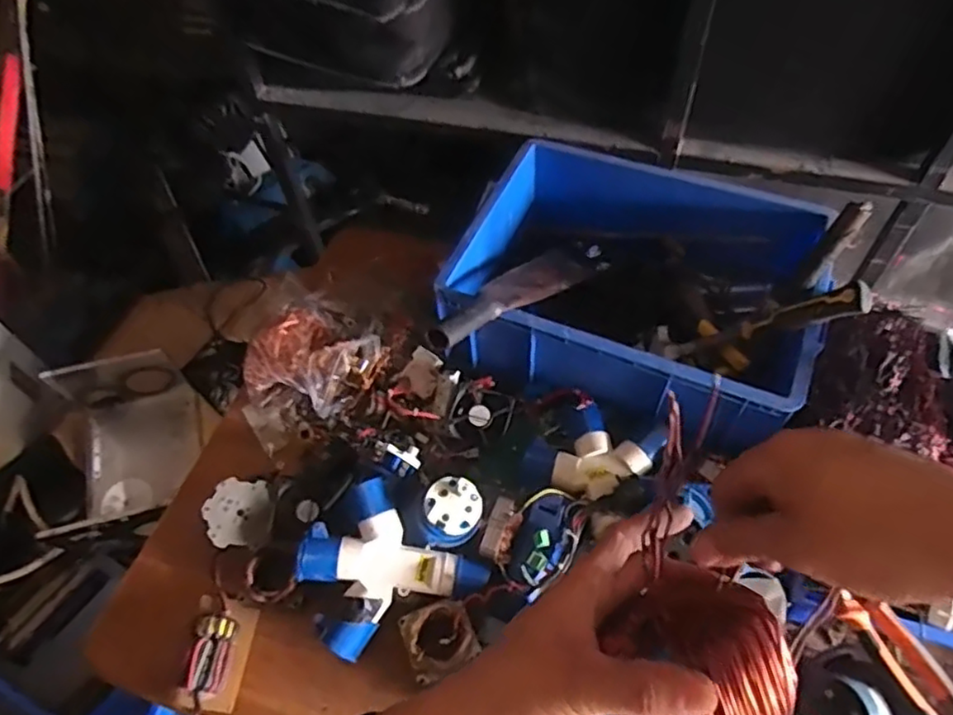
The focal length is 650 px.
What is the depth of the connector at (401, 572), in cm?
79.4
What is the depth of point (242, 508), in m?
0.810
